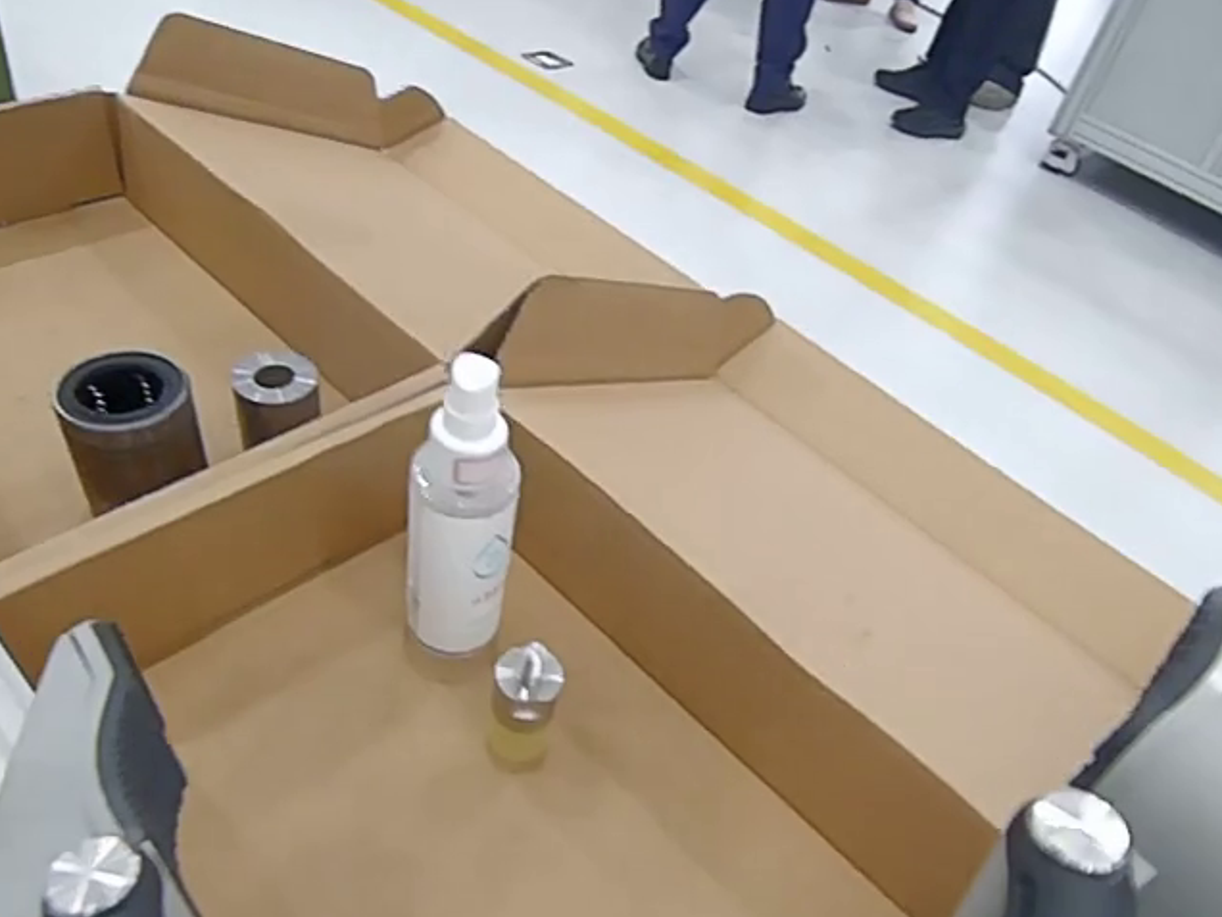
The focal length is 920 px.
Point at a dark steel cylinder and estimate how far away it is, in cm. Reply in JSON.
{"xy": [125, 412], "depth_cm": 38.9}
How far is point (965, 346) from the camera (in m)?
1.876
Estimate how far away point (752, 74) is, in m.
2.740
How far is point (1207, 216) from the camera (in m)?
2.748
